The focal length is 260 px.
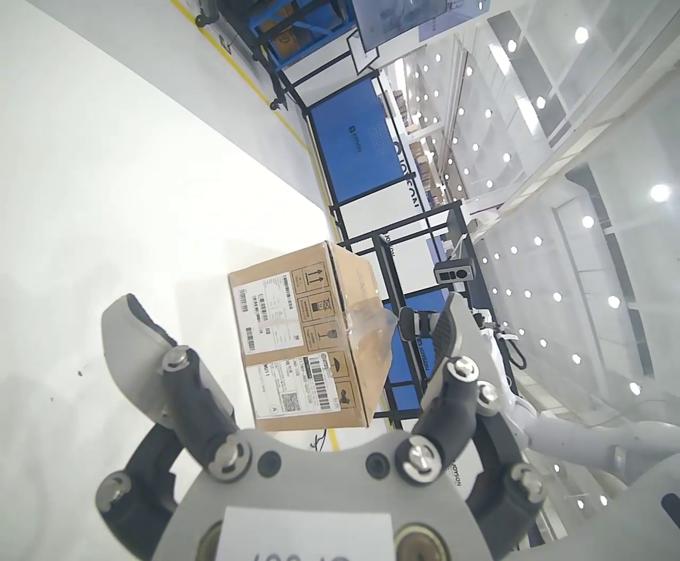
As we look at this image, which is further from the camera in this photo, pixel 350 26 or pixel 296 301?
pixel 350 26

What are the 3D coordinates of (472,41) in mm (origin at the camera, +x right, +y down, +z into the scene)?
(2346, -3869, 3718)

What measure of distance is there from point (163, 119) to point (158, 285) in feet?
0.780

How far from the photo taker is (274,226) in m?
0.560

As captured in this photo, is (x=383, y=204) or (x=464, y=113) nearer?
(x=383, y=204)

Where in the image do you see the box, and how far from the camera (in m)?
[308, 340], 0.332 m

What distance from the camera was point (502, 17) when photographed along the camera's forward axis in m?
3.309

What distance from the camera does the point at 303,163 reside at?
301.5 cm

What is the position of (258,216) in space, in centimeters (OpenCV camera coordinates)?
(-13.2, -13.8, 51.0)

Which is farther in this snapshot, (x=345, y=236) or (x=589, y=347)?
(x=589, y=347)

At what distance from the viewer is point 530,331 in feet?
18.452

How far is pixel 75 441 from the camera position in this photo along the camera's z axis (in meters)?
0.172

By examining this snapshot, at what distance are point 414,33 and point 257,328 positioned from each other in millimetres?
3898

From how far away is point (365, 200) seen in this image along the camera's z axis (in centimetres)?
331.4

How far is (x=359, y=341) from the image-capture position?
0.346 m

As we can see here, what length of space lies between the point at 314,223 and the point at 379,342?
498mm

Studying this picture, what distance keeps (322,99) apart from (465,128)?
3524mm

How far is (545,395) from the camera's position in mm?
5028
